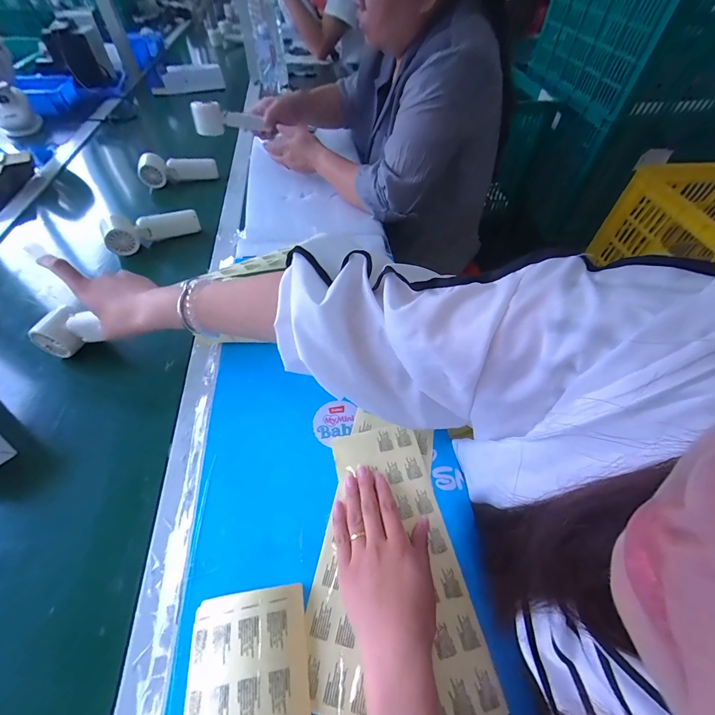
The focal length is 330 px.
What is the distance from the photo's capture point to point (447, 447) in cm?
40.6

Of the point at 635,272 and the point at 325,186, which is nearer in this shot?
the point at 635,272

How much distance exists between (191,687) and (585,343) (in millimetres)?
381

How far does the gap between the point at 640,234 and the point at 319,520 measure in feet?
3.317

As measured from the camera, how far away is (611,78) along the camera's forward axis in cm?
108.8

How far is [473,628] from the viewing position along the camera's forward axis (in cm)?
29.8

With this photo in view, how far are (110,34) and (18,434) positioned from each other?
1.603m

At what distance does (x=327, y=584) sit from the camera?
0.315 meters

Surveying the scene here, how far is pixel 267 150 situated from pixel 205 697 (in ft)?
3.065

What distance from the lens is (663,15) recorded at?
0.962m

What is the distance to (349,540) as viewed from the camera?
321mm

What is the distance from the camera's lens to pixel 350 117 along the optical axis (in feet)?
3.084

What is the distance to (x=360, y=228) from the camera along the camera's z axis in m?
0.743

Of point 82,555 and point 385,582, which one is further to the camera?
point 82,555

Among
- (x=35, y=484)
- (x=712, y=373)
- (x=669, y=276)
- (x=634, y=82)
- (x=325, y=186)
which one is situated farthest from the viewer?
(x=634, y=82)

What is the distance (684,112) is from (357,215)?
48.86 inches

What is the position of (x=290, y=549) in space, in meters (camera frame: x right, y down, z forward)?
(-0.067, 0.191, 0.333)

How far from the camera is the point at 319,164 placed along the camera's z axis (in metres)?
0.748

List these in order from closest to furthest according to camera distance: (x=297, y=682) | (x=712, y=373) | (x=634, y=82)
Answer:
(x=712, y=373)
(x=297, y=682)
(x=634, y=82)

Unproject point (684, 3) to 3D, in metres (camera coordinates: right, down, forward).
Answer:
(0.909, -0.984, 0.929)

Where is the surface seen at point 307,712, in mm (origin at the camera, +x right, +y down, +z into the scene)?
(-38, 273, 256)

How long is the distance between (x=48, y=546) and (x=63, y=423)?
161mm

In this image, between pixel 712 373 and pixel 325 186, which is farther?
pixel 325 186
